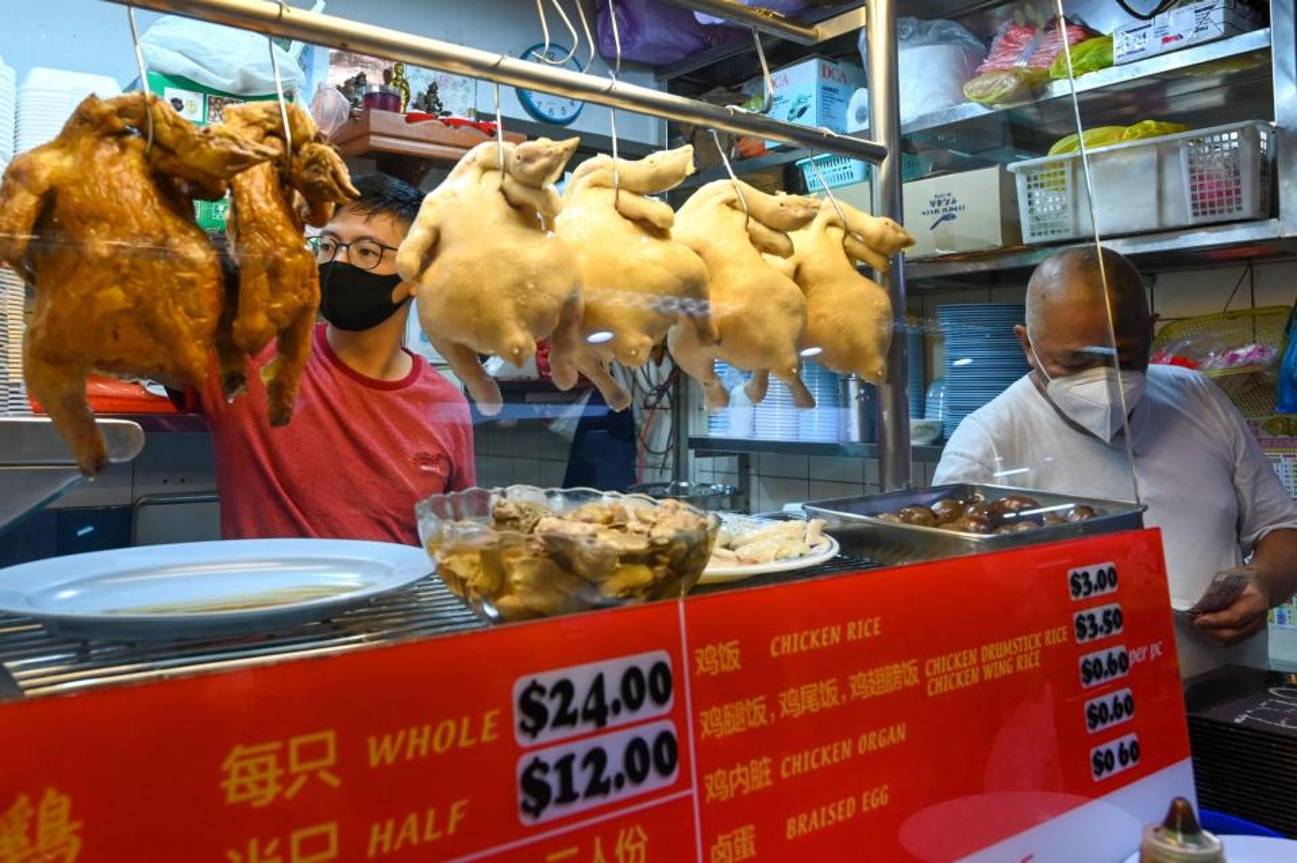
What's the camera depth reading for the glass bowl at x=564, y=550? It's roughly 95.5cm from the lens.
the depth at the metal tray at x=951, y=543? Looks like 123.8cm.
how far between the metal tray at x=951, y=543 and the glass bowl at x=564, y=550 Roughly 46.3cm.
